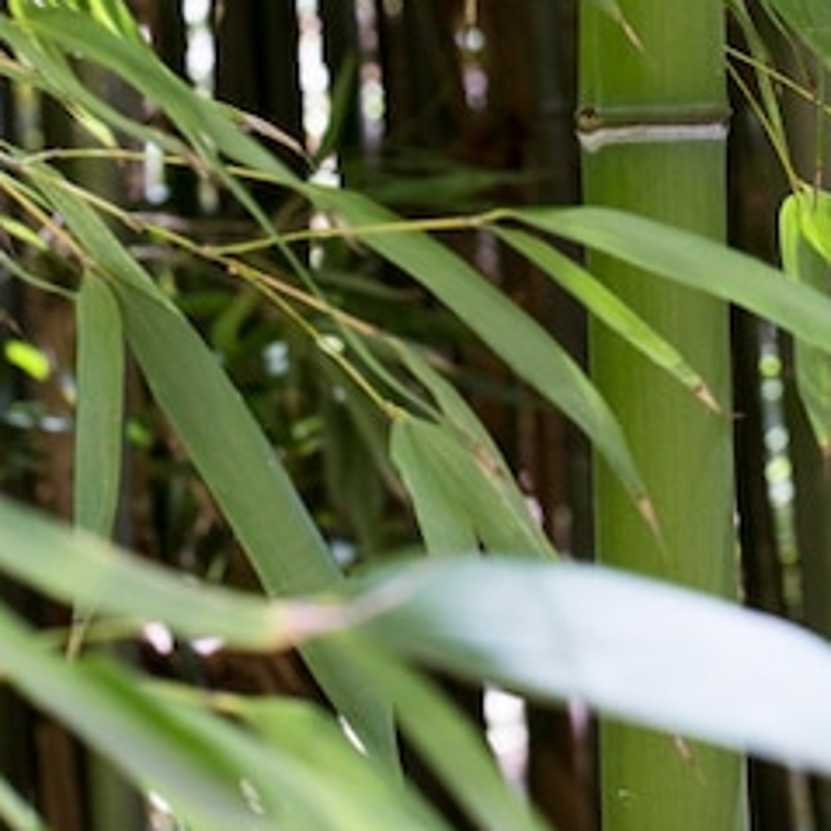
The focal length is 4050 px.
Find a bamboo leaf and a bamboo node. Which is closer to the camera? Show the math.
Bamboo leaf: pixel (665, 665), depth ≈ 76.9 cm
Bamboo node: pixel (651, 126), depth ≈ 115.9 cm
Compare the depths: 76.9 < 115.9
Closer: bamboo leaf
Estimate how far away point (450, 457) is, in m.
1.095
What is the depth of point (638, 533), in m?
1.162
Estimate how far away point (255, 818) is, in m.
0.798
